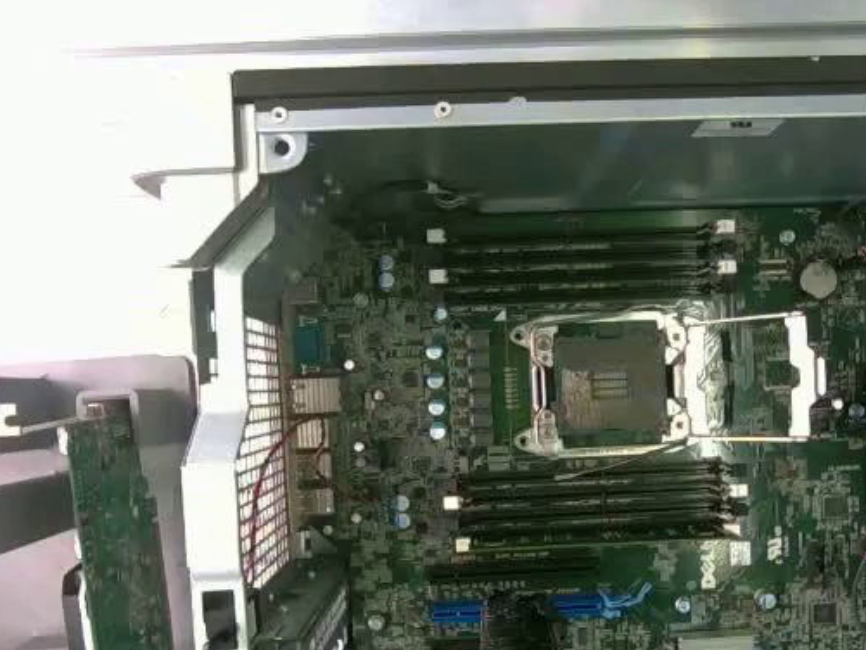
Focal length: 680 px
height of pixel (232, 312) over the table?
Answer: 149 mm
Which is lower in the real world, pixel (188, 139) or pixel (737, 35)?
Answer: pixel (737, 35)
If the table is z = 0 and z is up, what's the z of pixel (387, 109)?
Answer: 164 mm
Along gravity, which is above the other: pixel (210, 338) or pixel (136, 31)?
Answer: pixel (210, 338)
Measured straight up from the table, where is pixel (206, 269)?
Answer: 150 mm
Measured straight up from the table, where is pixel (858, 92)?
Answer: 162 mm
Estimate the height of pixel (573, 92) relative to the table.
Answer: 162 mm
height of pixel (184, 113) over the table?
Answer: 166 mm
